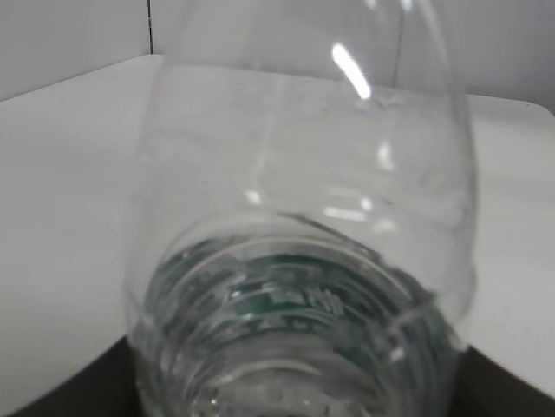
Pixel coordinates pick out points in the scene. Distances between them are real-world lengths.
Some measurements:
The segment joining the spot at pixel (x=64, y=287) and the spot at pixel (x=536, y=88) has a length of 61.5cm.
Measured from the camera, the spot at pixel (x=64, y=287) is 22.0cm away.
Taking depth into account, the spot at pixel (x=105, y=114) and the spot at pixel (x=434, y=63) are 42.2cm apart.
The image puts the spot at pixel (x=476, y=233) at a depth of 29.3cm.
